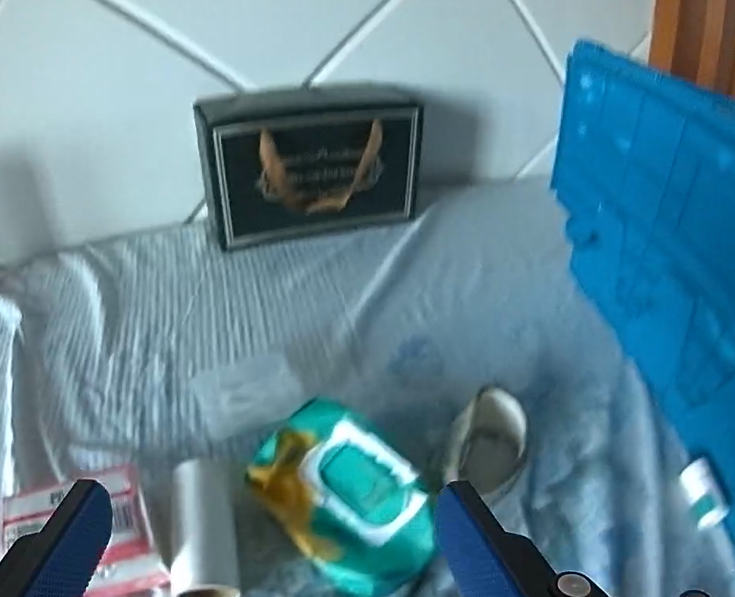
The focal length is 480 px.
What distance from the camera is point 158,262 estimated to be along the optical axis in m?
0.58

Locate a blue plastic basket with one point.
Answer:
(729, 320)

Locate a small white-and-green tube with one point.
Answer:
(703, 492)

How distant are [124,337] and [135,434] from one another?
137mm

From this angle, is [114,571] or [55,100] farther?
[55,100]

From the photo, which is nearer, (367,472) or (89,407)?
(367,472)

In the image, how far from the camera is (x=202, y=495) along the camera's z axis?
29.8 cm

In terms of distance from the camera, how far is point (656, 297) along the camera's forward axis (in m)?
0.40

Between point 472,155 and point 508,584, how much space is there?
82.0 cm

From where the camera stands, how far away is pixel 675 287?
14.57 inches

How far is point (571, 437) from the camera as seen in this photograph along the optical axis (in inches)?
16.34

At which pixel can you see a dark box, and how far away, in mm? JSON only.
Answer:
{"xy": [310, 170], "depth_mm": 577}

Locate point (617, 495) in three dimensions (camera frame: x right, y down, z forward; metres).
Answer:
(0.231, 0.164, 0.366)

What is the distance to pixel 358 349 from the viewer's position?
19.11 inches

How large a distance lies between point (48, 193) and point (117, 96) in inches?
6.77

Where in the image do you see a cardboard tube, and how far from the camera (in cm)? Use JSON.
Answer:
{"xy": [202, 533], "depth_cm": 27.5}

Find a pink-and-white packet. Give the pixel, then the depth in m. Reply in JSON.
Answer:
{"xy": [130, 537], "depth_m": 0.257}

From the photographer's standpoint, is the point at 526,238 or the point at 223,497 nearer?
the point at 223,497

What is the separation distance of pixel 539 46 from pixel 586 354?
0.56 metres

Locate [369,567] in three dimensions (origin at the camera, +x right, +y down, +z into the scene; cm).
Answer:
(0.7, 17.6, 28.5)

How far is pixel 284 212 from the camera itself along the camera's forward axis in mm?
602

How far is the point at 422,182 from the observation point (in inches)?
31.81
